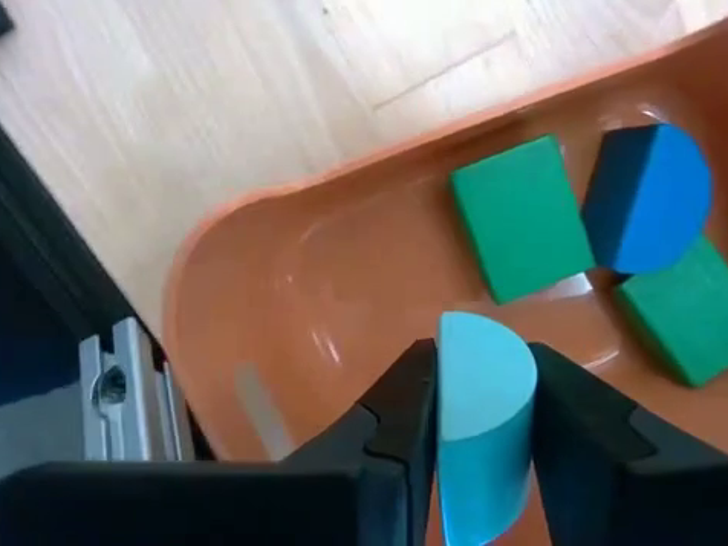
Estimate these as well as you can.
- In image coordinates where y increases downward, which object has the bigger y value: the blue block near [649, 196] or the cyan half-round block near [485, 364]?
[a] the blue block [b] the cyan half-round block
- b
- To line the cyan half-round block near [485, 364] up horizontally with the blue block near [649, 196] in the image, which way should it slide, right or left?
[a] left [b] right
- b
- Is the blue block near [649, 196] lost if only the left half of the frame is kept?
[a] no [b] yes
- b
